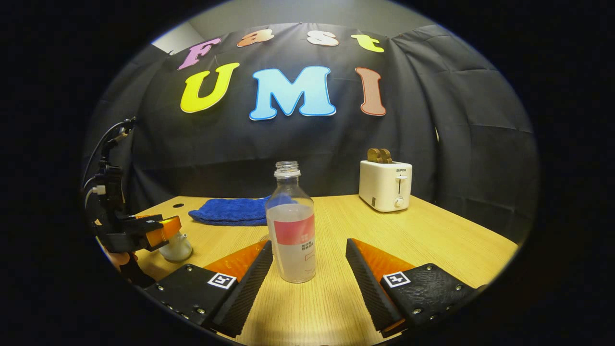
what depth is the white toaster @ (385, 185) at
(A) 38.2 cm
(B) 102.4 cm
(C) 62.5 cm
A
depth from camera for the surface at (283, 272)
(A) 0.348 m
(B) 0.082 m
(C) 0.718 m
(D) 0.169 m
D
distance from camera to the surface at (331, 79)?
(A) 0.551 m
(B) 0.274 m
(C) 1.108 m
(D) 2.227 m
A
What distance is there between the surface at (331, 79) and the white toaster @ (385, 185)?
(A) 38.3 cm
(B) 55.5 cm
B
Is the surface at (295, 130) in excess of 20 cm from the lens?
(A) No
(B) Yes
B
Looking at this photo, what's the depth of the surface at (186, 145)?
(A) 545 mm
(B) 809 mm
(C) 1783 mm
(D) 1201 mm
A
